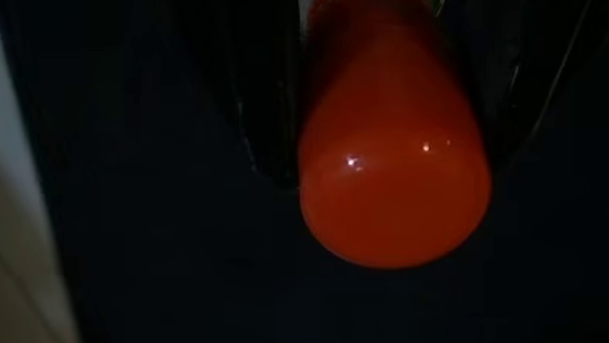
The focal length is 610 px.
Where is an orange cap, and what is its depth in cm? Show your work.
Location: (391, 154)
Edges: (305, 128), (477, 128)
Span in the image = 477 - 305 = 172 px
Actual span ≈ 2.1 cm
Depth = focal length · actual span / span in the image = 610 · 2.1 / 172 = 7.4 cm
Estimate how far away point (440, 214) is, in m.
0.077
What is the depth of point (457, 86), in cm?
7.8
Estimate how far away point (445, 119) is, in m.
0.072
